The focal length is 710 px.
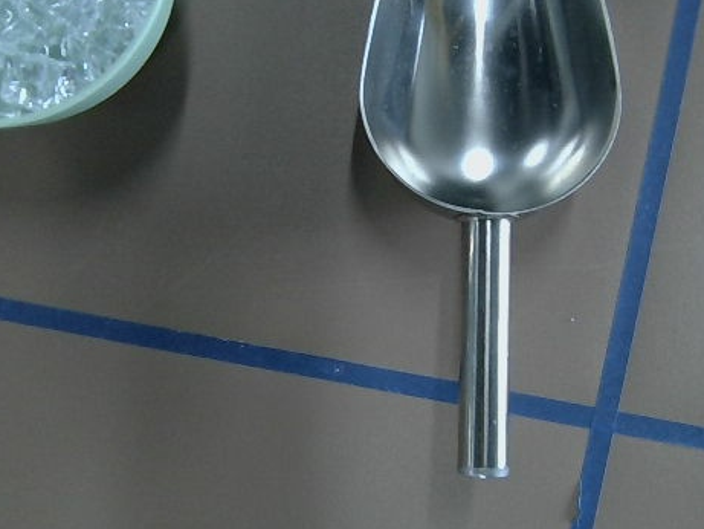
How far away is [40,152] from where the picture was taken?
0.311 metres

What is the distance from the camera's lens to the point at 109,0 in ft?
0.894

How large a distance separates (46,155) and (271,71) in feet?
0.339

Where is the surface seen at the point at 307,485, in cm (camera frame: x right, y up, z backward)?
(-1.9, -9.7, -30.8)

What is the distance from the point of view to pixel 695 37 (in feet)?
0.981

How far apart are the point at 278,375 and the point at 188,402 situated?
0.041 m

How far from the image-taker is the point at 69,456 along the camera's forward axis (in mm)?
312

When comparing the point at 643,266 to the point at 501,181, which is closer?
the point at 501,181

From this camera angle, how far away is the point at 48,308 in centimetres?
31.1

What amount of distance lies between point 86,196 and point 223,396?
0.105m

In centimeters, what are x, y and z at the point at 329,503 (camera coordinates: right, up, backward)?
(-1.0, -10.5, -30.7)

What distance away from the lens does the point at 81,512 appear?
1.022 ft

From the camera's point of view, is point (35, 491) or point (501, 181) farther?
point (35, 491)

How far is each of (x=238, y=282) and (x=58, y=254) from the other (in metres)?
0.079

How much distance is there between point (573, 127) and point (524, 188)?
0.031 meters

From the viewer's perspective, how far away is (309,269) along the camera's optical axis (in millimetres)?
307

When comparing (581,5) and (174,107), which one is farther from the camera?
(174,107)

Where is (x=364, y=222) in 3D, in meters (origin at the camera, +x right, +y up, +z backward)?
(0.005, 0.018, -0.306)

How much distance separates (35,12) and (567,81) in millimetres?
204

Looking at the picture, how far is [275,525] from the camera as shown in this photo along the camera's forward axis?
1.012 feet

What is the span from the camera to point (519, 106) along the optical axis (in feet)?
0.907
